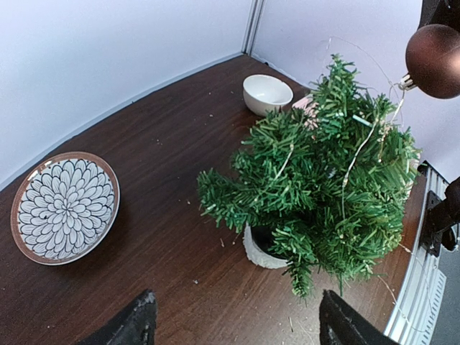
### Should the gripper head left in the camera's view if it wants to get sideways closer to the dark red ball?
no

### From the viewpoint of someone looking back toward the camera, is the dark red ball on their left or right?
left

